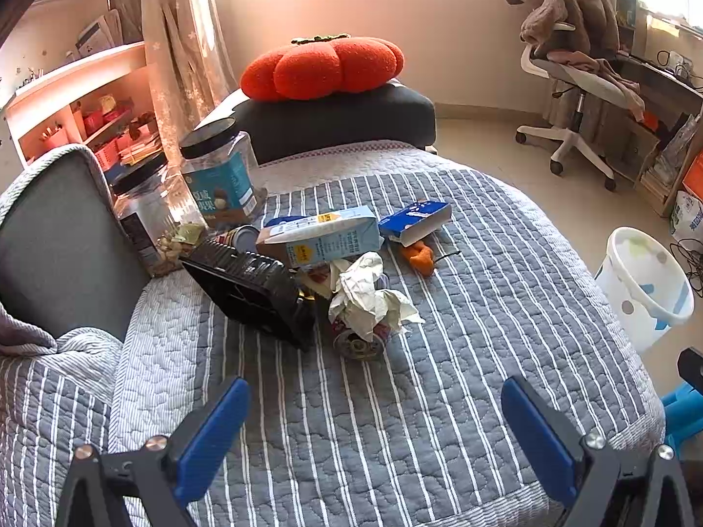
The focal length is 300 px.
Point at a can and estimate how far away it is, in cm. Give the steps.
Pixel: (348, 342)
Opposite edges: (333, 337), (385, 343)
Size in pixels = sqrt((385 - 333)**2 + (343 - 337)**2) = 52 px
Physical size ~ 4.7 cm
Depth = focal length * physical size / size in pixels = 300 * 4.7 / 52 = 27.1 cm
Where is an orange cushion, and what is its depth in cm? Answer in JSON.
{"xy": [351, 65], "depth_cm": 43.9}
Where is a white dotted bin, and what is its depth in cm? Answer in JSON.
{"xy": [630, 288], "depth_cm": 28.7}
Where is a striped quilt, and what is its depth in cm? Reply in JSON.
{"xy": [391, 466], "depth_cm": 22.2}
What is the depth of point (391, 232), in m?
0.359
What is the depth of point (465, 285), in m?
0.342
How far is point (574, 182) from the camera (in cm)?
104.4
